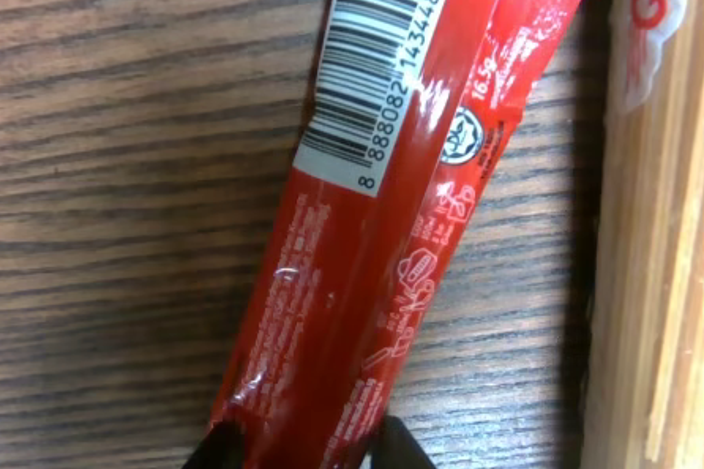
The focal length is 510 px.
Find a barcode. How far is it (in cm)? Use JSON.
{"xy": [387, 10], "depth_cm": 7.4}
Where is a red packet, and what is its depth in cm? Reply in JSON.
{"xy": [441, 45], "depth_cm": 7.3}
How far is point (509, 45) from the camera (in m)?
0.072
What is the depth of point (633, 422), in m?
0.078
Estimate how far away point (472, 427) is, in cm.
9.8
